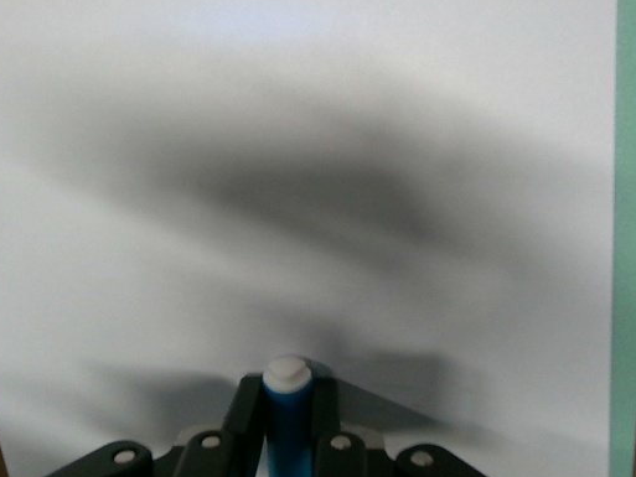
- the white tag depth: no white tag in this image
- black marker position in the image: can't see any black marker
- the surface at 355,68 depth (from camera): 13.4 cm
- Euclidean distance the surface at 577,254 to the surface at 298,317: 8.8 cm
